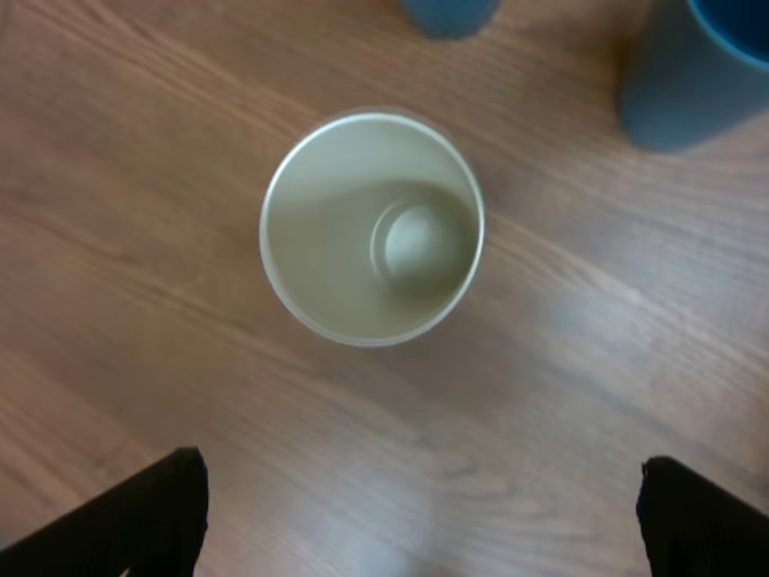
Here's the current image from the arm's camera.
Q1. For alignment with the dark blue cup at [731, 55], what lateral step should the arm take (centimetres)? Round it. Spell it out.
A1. right: eleven centimetres

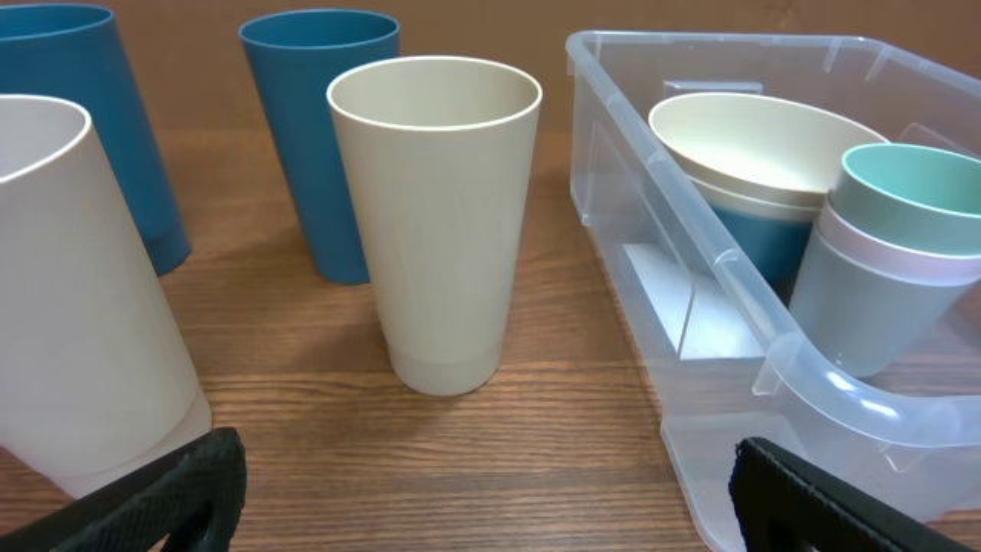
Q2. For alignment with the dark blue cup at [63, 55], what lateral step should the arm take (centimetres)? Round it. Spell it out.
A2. left: twenty-three centimetres

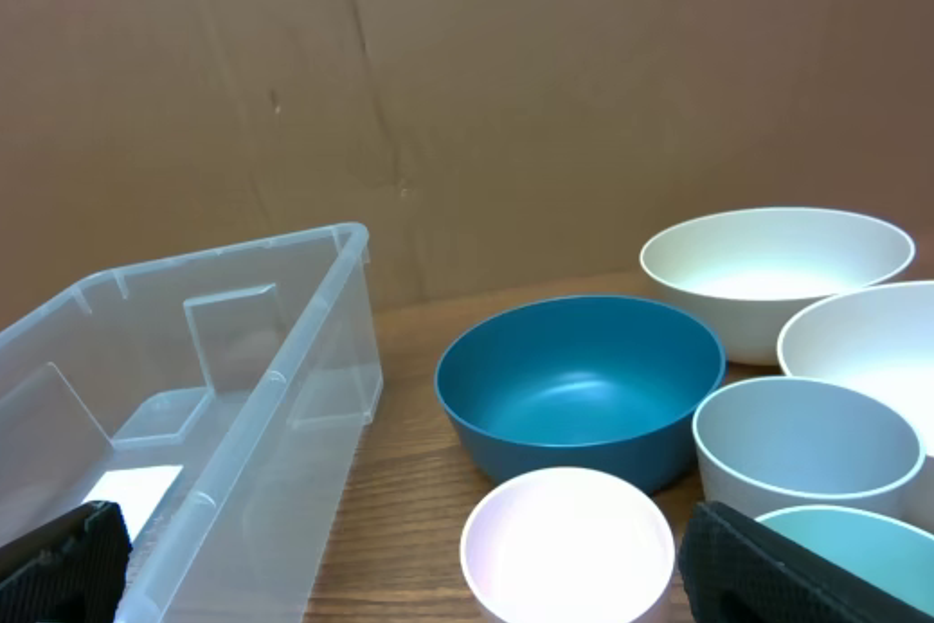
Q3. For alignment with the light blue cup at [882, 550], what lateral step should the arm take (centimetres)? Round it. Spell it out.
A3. right: sixteen centimetres

